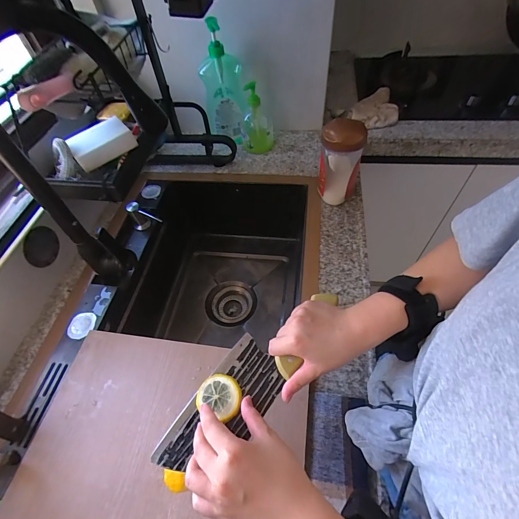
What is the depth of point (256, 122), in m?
0.73
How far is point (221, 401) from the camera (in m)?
0.34
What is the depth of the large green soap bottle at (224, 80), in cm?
74.8
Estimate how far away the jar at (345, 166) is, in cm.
61.9
